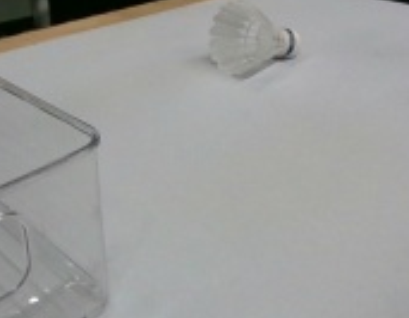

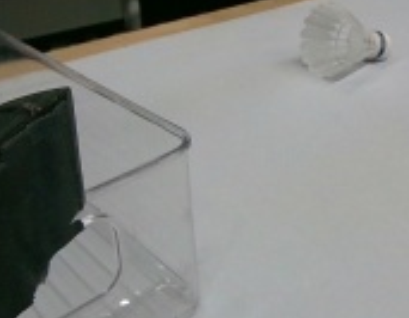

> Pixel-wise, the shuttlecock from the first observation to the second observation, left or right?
right
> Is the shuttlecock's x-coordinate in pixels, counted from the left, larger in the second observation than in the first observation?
yes
